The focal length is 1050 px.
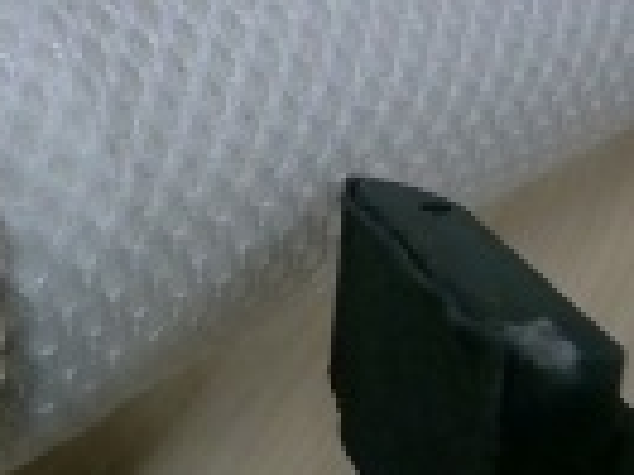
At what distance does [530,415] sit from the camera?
76 mm

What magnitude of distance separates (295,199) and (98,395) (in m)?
0.03

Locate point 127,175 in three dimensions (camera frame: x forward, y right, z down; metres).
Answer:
(0.093, -0.017, -0.006)

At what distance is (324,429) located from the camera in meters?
0.14

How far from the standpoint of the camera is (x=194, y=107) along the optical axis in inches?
3.84

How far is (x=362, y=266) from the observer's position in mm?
93

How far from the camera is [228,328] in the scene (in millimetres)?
110

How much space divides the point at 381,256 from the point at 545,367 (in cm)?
1.9

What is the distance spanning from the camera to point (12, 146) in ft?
0.28

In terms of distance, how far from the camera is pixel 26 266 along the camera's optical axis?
0.287 feet

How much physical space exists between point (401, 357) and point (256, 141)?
2.6cm

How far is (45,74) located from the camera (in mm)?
90

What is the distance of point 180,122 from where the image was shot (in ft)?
0.32

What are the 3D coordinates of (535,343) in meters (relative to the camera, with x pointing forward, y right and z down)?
(0.076, 0.014, 0.007)

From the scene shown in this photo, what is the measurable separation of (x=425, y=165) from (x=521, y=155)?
0.95 inches

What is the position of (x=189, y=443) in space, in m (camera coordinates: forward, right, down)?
(0.131, -0.016, 0.026)

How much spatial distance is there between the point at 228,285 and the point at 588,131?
0.234ft
